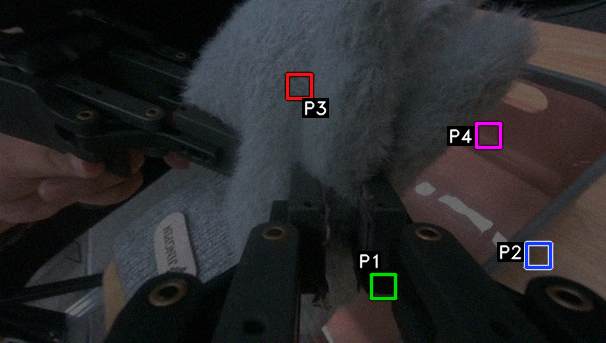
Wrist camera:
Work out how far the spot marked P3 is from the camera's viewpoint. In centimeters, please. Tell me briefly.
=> Approximately 10.9cm.
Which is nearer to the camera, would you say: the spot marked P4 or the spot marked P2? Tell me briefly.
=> The spot marked P2, I think.
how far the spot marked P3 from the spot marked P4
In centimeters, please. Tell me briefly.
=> Best guess: 24.4cm.
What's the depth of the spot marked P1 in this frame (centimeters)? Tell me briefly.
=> 8.3cm.
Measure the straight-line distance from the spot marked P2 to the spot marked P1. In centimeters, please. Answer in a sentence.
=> It's about 20.7cm.
